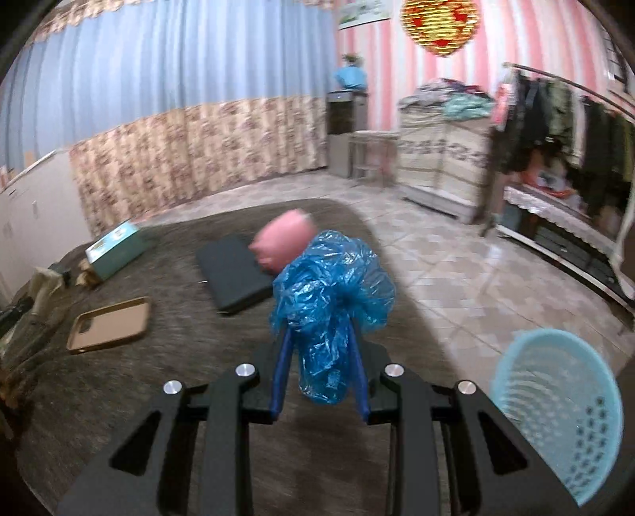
Depth comparison of the point at <280, 463> and the point at <445, 355>: the farther is the point at <445, 355>.
The depth at the point at <118, 264> is 32.7 centimetres.
The distance between the lens and the point at <483, 121> is 119.6 centimetres.
Depth-wise, of the point at <507, 206> and the point at <376, 178>, the nearer is the point at <507, 206>.
